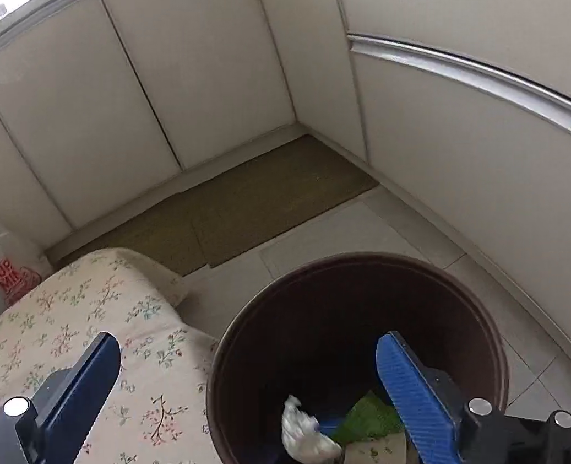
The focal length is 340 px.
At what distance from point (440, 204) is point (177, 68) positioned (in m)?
0.740

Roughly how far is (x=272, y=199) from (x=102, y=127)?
52.4 cm

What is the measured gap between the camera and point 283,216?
2.857 ft

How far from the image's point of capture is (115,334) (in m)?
0.370

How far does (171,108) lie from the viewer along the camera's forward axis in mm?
881

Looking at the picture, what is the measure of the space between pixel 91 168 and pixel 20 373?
26.57 inches

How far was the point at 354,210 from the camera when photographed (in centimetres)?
82.6

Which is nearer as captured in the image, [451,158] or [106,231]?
[451,158]

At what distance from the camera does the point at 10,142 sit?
692 millimetres

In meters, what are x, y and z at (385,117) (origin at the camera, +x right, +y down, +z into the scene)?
(0.201, -0.227, 0.630)

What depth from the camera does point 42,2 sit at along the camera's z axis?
0.535 meters

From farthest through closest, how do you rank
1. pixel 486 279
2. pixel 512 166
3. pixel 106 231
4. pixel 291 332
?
pixel 106 231 > pixel 486 279 > pixel 512 166 > pixel 291 332

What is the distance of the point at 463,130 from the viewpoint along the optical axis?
45.0 cm

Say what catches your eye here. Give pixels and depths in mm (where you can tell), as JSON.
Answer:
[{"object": "brown trash bin", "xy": [360, 305], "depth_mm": 363}, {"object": "white crumpled tissue", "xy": [305, 437]}, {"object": "mat", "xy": [228, 211], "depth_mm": 945}]

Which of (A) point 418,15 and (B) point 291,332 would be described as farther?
(A) point 418,15

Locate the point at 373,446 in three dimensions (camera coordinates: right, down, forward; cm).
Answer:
(11.8, 26.7, 35.8)

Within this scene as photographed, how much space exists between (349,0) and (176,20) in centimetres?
48.7

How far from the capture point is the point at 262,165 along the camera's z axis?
1.083 metres
